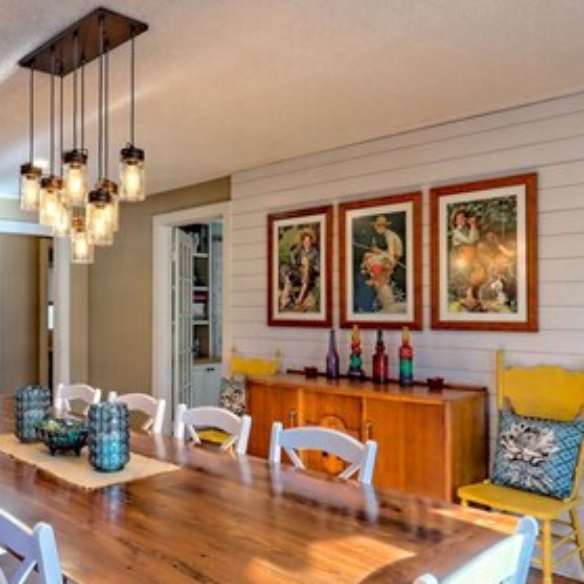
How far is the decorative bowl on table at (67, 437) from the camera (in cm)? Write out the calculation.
Opposite edges: (39, 433), (89, 433)
Physical size ≈ 19.3 cm
Size in the image = 89 - 39 = 50 px
Focal length ≈ 630 px
Depth = focal length * physical size / size in the image = 630 * 19.3 / 50 = 243.2 cm
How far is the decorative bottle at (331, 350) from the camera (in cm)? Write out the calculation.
Opposite edges: (333, 328), (333, 378)
Physical size ≈ 32.4 cm
Size in the image = 378 - 328 = 50 px
Depth = focal length * physical size / size in the image = 630 * 32.4 / 50 = 408.2 cm
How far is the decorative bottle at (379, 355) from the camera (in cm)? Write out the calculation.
Opposite edges: (380, 329), (380, 383)
Physical size ≈ 32.2 cm
Size in the image = 383 - 329 = 54 px
Depth = focal length * physical size / size in the image = 630 * 32.2 / 54 = 375.7 cm
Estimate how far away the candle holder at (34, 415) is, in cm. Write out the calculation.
Opposite edges: (33, 384), (33, 442)
Physical size ≈ 24.8 cm
Size in the image = 442 - 384 = 58 px
Depth = focal length * physical size / size in the image = 630 * 24.8 / 58 = 269.4 cm
